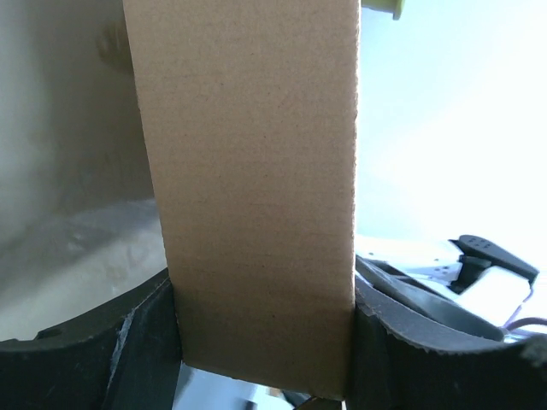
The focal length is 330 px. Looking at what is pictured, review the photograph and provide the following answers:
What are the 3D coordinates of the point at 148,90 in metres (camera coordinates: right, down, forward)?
(-0.038, -0.034, 0.097)

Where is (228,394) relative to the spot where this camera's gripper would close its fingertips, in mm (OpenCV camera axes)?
(-87, 328, 476)

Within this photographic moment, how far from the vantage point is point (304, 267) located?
10.0cm

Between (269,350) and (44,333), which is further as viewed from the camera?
(269,350)

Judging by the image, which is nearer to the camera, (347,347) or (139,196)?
(347,347)

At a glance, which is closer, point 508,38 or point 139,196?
point 139,196

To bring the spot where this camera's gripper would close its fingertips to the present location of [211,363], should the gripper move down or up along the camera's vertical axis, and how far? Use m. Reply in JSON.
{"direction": "down", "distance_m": 0.032}

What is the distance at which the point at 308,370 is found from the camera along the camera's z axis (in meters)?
0.111

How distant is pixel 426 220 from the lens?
81.1cm

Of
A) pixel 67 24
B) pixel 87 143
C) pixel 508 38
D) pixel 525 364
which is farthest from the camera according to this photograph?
pixel 508 38

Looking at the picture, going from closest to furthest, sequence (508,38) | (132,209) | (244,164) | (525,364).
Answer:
(525,364)
(244,164)
(132,209)
(508,38)

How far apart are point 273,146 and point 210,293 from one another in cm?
5.3

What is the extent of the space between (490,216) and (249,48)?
0.851 meters

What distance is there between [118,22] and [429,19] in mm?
684

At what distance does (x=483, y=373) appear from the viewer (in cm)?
4.0

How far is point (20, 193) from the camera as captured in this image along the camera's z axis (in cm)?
14.2

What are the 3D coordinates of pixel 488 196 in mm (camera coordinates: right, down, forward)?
(480, -25, 757)

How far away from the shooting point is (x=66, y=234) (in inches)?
6.76

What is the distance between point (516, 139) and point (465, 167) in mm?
111

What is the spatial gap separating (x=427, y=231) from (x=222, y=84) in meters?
0.826

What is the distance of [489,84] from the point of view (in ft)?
2.226

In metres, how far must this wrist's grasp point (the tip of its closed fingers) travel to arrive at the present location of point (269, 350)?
0.044

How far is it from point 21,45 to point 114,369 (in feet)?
0.439

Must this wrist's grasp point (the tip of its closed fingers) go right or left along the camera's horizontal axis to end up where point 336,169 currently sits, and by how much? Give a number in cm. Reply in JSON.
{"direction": "right", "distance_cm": 2.4}

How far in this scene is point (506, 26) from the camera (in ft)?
2.101

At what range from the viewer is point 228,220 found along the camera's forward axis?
10.2 cm

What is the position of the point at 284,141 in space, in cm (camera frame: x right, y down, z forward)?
(0.1, -1.8, 9.1)
